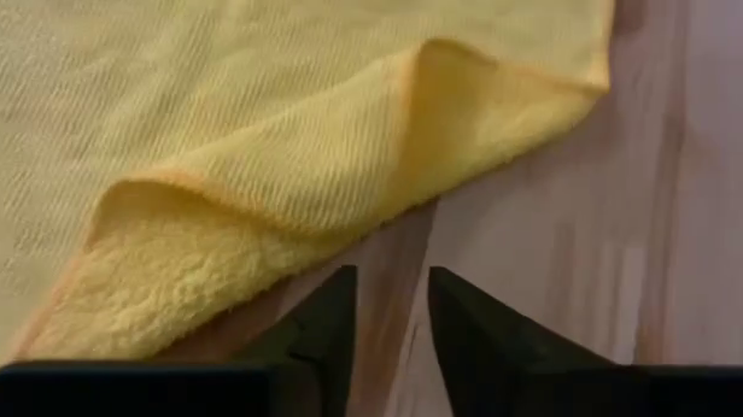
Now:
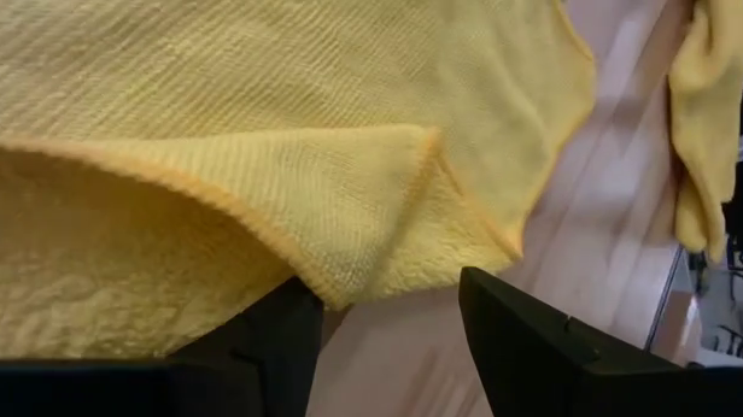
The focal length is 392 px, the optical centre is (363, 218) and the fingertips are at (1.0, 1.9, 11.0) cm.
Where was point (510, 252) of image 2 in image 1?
[587, 88]
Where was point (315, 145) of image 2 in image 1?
[304, 112]
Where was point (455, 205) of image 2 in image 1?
[490, 79]
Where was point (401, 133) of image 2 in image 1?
[378, 67]
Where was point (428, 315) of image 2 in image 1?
[534, 192]
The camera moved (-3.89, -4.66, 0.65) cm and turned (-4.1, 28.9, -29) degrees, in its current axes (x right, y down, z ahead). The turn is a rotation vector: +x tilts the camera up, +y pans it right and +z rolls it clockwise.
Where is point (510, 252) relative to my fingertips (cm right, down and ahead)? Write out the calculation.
Match in image 1: (587, 88)
Lens distortion: small
With the camera's turn undone = (587, 88) rotated by (4.1, -28.9, 29) degrees = (412, 143)
Parallax in y = 143 - 252 = -109 px
Pixels from centre = 143 - 218 = -75 px
Depth = (focal length * move down - pixels from centre * move ahead) / parallax = (392 * (-4.66) - (-75) * 0.65) / (-109) = (-1826.72 - (-48.75)) / (-109) = -1777.97 / (-109) = 16.3 cm
Right of the camera = (x - centre x) * depth / focal length = (510 - 363) * 16.3 / 392 = 6.1 cm
Down from the camera = (y - centre y) * depth / focal length = (252 - 218) * 16.3 / 392 = 1.4 cm
From the fingertips = (right, down, depth) - fingertips = (6.1, 1.4, 16.3) - (1.0, 1.9, 11.0) = (5.1, -0.5, 5.3) cm
Between the fingers? no
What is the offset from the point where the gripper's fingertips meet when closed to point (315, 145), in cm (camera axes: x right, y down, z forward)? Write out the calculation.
Match in image 1: (304, 112)
Lens distortion: small
With the camera's turn undone = (304, 112) rotated by (4.1, -28.9, 29) degrees = (158, -17)
Parallax in y = -17 - 145 = -162 px
Pixels from centre = -17 - 218 = -235 px
Depth = (focal length * move down - pixels from centre * move ahead) / parallax = (392 * (-4.66) - (-235) * 0.65) / (-162) = (-1826.72 - (-152.75)) / (-162) = -1673.97 / (-162) = 10.3 cm
Right of the camera = (x - centre x) * depth / focal length = (315 - 363) * 10.3 / 392 = -1.3 cm
Down from the camera = (y - centre y) * depth / focal length = (145 - 218) * 10.3 / 392 = -1.9 cm
From the fingertips = (right, down, depth) - fingertips = (-1.3, -1.9, 10.3) - (1.0, 1.9, 11.0) = (-2.3, -3.8, -0.7) cm
Between the fingers? no
